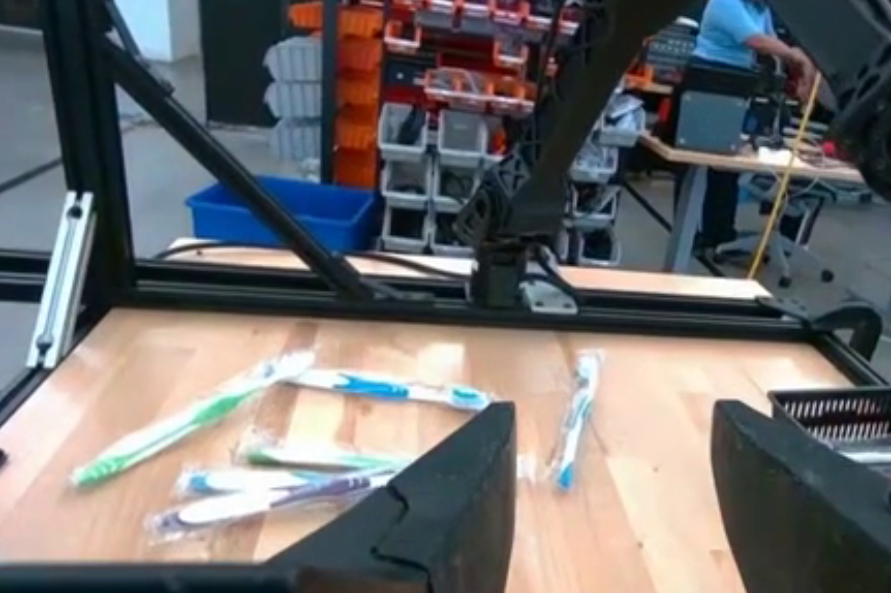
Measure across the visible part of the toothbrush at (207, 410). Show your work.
Physical size ~ 19.4 cm
Opposite edges: (71, 482), (310, 356)
Apparent size = sqrt((310 - 71)**2 + (482 - 356)**2) = 270 px
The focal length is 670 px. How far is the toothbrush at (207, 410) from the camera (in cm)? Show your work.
Depth = focal length * physical size / apparent size = 670 * 19.4 / 270 = 48.1 cm
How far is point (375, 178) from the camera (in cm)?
254.5
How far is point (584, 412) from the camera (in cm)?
55.9
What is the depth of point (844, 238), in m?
3.946
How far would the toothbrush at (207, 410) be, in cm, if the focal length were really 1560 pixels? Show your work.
Depth = focal length * physical size / apparent size = 1560 * 19.4 / 270 = 112.1 cm
